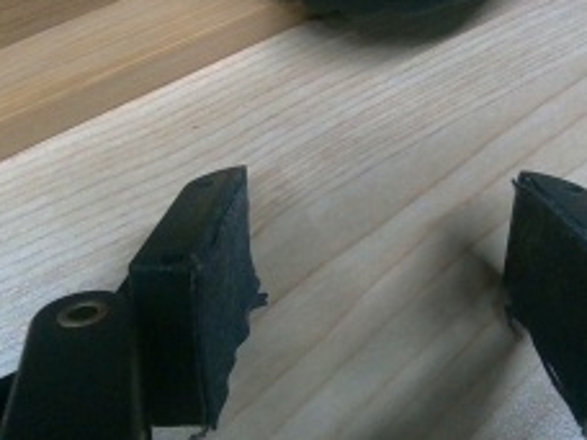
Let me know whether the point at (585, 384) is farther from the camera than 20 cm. No.
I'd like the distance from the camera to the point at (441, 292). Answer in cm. 10.7 cm.
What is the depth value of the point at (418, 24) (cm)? 13.9 cm.
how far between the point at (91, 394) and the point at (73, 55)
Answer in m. 0.091 m.
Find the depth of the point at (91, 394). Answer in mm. 57 mm.
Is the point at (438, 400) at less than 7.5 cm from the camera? No.
